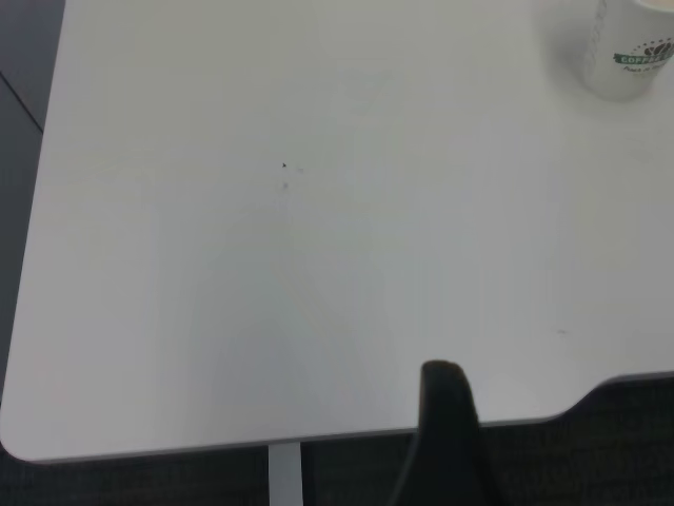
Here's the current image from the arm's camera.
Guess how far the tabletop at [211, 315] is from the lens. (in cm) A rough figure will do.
I'd say 53 cm.

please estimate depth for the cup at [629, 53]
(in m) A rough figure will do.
0.55 m, roughly.

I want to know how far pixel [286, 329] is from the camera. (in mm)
The depth is 518 mm.

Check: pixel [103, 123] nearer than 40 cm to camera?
No.

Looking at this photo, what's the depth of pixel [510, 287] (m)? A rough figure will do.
Its depth is about 0.53 m.

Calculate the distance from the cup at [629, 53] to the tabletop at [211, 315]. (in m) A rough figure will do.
Approximately 0.41 m.

